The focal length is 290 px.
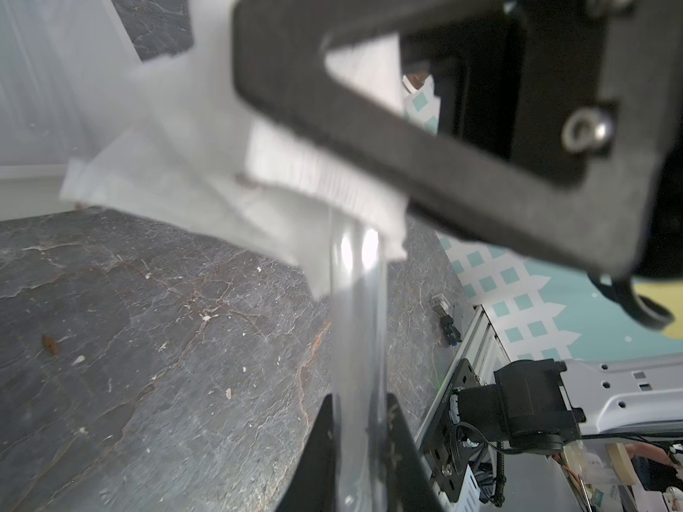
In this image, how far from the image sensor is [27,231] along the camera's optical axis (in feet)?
0.573

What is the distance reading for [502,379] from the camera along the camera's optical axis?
1.162 feet

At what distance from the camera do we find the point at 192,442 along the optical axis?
18.9cm

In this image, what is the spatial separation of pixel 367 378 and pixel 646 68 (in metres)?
0.078

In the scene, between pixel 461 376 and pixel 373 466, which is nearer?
pixel 373 466

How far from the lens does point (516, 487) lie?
44.1cm

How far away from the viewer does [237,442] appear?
20.7 cm

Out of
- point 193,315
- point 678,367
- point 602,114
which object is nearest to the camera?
point 602,114

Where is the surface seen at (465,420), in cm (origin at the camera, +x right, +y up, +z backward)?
(16.2, -19.9, -36.7)

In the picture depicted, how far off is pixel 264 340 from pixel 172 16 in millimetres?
348

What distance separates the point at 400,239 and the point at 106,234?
0.218 meters

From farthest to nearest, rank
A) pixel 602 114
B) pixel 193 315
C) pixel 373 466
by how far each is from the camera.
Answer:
pixel 193 315
pixel 373 466
pixel 602 114

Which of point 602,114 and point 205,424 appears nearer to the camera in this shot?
point 602,114

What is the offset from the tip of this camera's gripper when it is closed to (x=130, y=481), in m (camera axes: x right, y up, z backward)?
(-0.119, -0.066, -0.068)

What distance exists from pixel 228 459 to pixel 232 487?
15mm

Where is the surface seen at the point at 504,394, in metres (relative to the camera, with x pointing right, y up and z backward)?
(0.200, -0.158, -0.343)

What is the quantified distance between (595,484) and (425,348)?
62.0cm

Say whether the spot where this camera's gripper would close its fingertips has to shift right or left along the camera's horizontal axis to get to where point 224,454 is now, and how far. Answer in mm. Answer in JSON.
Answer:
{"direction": "left", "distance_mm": 83}

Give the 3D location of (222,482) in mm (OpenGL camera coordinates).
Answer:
(-76, -136, -192)

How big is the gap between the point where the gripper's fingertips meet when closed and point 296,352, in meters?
0.181

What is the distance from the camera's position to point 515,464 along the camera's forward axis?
1.542 feet

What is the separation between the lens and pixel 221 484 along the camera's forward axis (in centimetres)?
19.1

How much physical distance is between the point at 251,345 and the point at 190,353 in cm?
4.6

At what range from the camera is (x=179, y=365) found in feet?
0.658

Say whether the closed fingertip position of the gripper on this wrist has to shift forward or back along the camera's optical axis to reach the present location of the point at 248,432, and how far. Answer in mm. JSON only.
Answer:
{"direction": "forward", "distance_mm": 117}

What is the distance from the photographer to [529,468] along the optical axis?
0.499m

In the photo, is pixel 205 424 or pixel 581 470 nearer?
pixel 205 424
